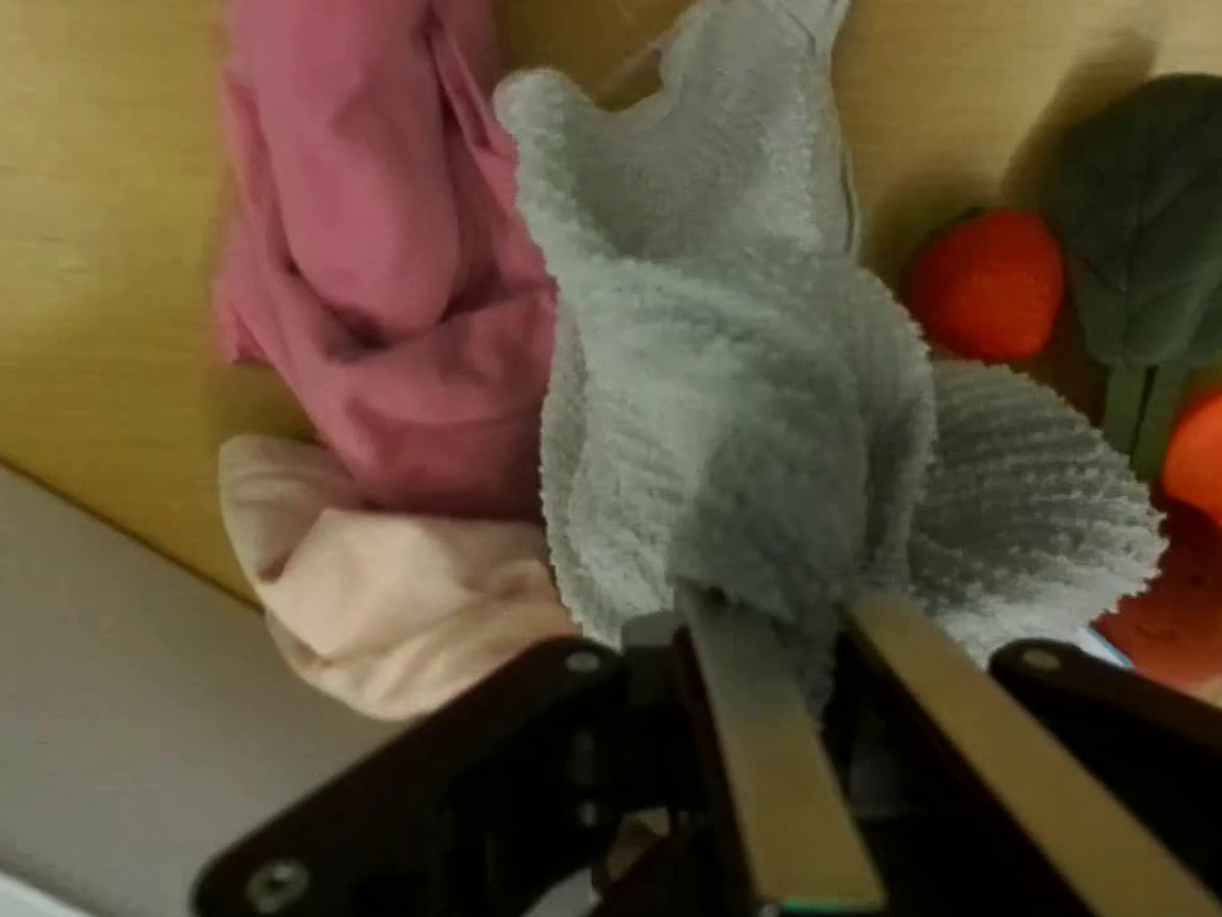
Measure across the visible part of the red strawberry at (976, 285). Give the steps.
Physical size: about 4.9 cm
Edge pixels: (900, 285), (1064, 285)
Apparent size = 1064 - 900 = 164 px
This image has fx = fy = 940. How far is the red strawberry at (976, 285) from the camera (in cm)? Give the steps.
Depth = focal length * physical size / apparent size = 940 * 4.9 / 164 = 28.1 cm
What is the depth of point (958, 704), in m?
0.10
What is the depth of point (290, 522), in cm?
31.6
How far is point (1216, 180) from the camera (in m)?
0.25
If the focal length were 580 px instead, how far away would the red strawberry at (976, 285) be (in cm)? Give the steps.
Depth = focal length * physical size / apparent size = 580 * 4.9 / 164 = 17.3 cm
